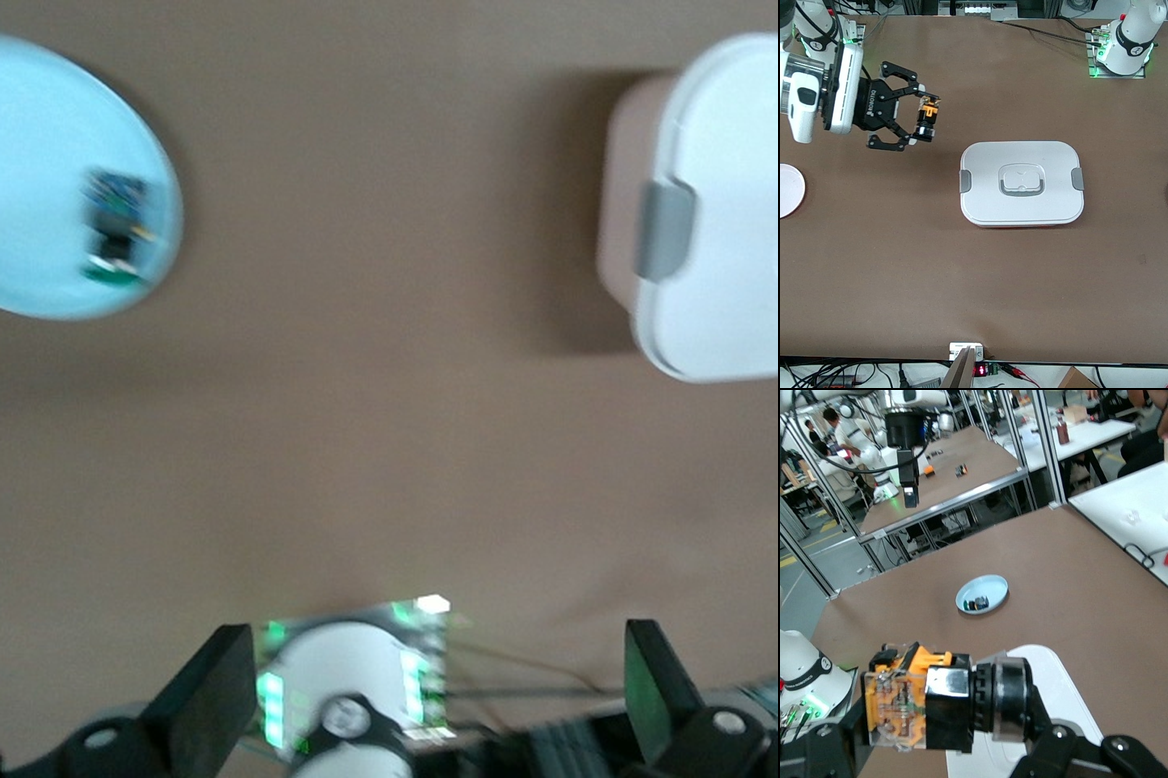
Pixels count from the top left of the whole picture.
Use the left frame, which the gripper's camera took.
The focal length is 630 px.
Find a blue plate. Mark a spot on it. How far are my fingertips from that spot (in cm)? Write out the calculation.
Where the fingertips would meet: at (444, 633), depth: about 16.4 cm
Blue plate: at (25, 177), depth: about 44.3 cm
Forward = object depth - fingertip depth = 44.3 - 16.4 = 27.9 cm
Right of the fingertips: about -31.6 cm
Down from the fingertips: about -21.8 cm
Total distance = sqrt(forward^2 + right^2 + down^2) = sqrt(27.9^2 + (-31.6)^2 + (-21.8)^2) = 47.5 cm
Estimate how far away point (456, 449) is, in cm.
63.6
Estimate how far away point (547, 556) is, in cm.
73.0
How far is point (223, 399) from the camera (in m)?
0.553
